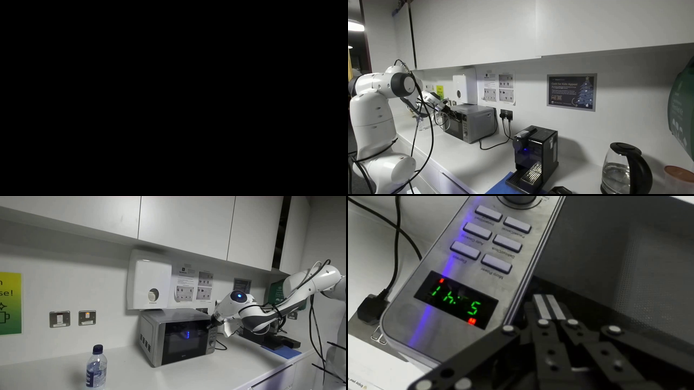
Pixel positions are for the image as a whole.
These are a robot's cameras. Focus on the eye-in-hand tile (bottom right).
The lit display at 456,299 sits 17cm from the camera.
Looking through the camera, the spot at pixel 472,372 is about 9cm away.
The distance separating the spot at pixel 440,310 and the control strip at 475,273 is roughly 4cm.
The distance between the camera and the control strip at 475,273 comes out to 18cm.
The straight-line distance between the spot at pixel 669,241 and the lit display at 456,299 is 20cm.
